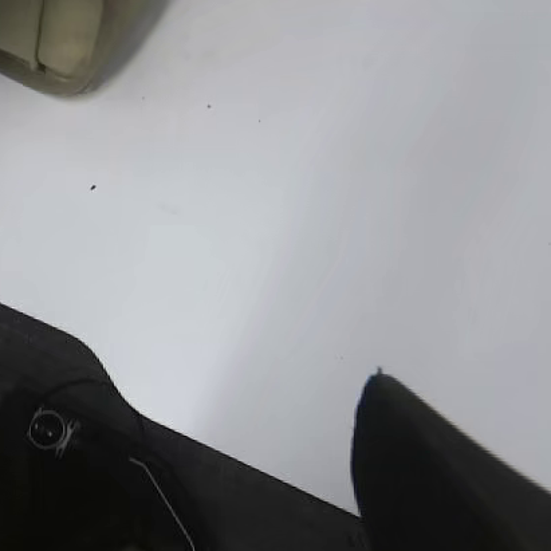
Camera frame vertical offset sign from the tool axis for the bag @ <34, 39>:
up
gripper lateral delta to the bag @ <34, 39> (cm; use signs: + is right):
-8
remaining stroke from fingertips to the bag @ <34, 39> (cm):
32
